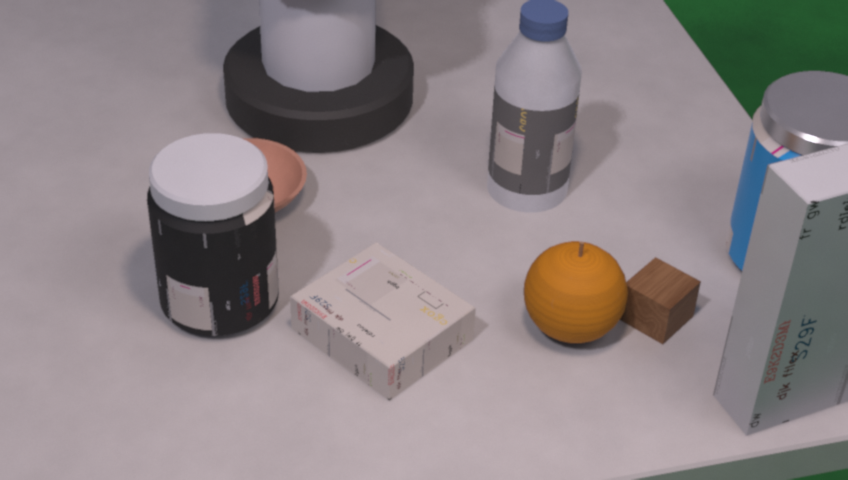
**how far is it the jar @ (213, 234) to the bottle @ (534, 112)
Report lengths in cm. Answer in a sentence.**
The distance from the jar @ (213, 234) to the bottle @ (534, 112) is 22.9 cm.

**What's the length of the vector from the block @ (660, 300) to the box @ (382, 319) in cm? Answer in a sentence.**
The estimated distance from the box @ (382, 319) to the block @ (660, 300) is 16.6 cm.

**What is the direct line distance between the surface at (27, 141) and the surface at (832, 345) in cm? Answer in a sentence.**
The segment joining the surface at (27, 141) and the surface at (832, 345) has a length of 56.2 cm.

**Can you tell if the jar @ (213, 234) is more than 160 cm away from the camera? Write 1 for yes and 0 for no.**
0

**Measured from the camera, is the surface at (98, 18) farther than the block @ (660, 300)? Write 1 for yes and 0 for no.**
1

